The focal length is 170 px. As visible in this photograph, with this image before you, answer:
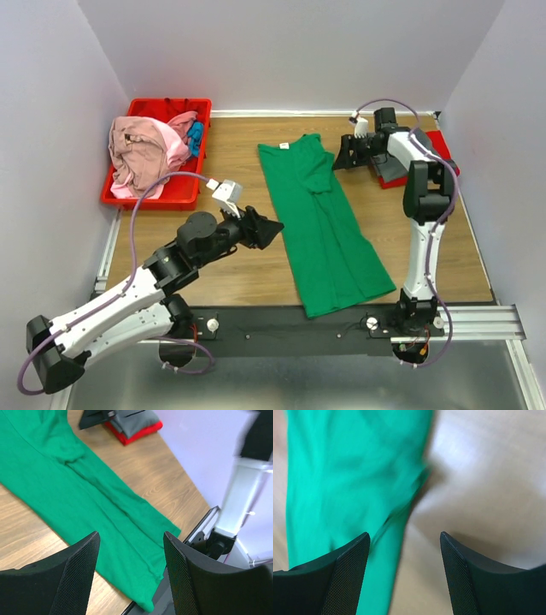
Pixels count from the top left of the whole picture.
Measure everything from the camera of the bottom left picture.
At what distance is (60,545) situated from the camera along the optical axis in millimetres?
332

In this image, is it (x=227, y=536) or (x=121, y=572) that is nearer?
(x=121, y=572)

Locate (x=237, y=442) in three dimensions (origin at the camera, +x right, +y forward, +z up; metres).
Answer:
(0.363, 0.600, 0.263)

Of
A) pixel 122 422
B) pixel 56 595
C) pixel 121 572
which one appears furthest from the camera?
pixel 122 422

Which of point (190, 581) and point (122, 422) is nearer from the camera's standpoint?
point (190, 581)

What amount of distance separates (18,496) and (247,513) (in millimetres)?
497

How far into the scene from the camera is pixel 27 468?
1.138 ft

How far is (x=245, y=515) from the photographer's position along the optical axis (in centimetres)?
39.5

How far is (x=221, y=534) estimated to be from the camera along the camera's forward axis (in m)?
0.429

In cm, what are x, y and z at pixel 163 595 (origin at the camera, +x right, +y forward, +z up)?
(6.4, 41.8, -20.3)

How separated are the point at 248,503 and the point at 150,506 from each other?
0.822 feet

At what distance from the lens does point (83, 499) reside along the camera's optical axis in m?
0.394

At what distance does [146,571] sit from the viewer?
41.5 cm

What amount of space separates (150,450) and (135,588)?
495 mm

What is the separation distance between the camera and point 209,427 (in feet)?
2.081

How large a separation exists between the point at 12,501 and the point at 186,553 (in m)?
0.348

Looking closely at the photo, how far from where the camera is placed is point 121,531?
16.60 inches

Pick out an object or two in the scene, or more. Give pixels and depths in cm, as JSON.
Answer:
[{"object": "dark grey t-shirt", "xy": [140, 418], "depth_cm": 56.9}]
